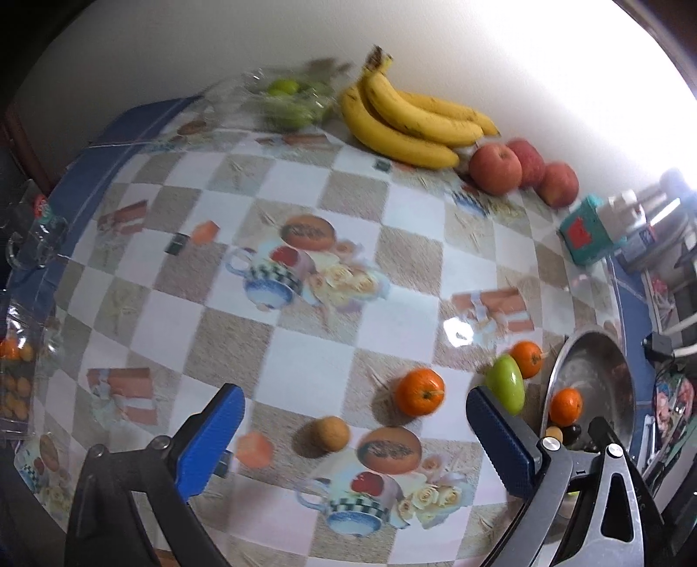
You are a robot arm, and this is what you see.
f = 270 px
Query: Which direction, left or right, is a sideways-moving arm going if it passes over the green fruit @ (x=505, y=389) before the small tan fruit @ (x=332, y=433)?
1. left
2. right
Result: 1. left
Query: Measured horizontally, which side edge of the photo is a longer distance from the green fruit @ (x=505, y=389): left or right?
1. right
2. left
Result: 2. left
